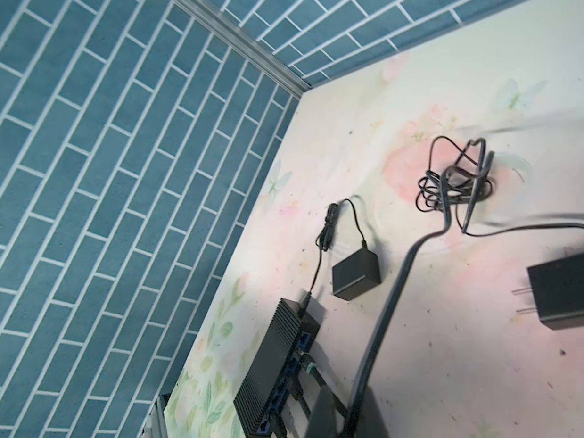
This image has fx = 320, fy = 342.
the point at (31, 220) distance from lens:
63 cm
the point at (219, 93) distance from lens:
73 cm
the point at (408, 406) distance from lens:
25 cm
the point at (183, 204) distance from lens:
73 cm
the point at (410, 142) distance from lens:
37 cm
